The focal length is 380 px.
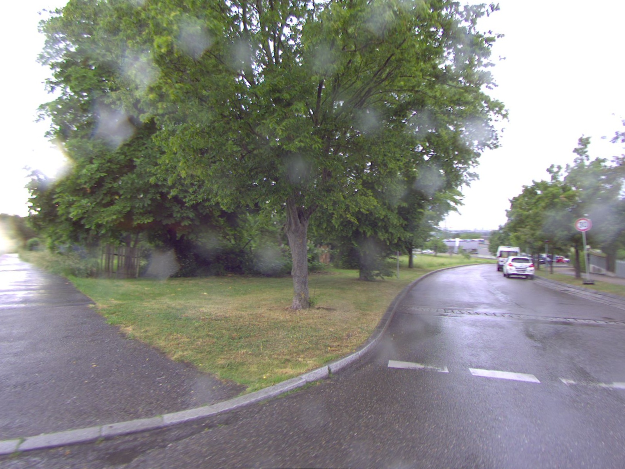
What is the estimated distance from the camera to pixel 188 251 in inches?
606

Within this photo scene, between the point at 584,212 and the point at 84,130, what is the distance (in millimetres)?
22862

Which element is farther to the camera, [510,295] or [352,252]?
[352,252]

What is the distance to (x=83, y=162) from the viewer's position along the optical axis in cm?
1161

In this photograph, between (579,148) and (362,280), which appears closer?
(362,280)

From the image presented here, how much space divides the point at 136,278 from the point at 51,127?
8.06 m

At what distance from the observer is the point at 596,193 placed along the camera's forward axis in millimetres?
18039

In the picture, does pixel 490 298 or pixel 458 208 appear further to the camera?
pixel 458 208

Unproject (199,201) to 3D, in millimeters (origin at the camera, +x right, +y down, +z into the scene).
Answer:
(-4119, -1131, 13968)

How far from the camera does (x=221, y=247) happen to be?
1878 cm

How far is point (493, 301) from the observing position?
10.4 m

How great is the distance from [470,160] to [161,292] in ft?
43.7

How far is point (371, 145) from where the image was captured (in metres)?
6.27

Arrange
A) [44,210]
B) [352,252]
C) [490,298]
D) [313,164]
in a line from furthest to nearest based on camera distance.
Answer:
[352,252]
[44,210]
[490,298]
[313,164]

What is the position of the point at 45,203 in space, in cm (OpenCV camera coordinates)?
(-954, -106, 1369)

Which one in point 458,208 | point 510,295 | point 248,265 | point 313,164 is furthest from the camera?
point 458,208

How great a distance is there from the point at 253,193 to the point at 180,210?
837cm

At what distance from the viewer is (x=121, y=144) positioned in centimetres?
1263

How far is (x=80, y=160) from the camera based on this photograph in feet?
39.1

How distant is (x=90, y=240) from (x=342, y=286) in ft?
31.8

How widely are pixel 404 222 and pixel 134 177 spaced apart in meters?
9.35

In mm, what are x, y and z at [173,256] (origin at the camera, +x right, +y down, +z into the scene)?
(-5537, 831, 15230)

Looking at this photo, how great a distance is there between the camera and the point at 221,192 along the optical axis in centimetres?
570
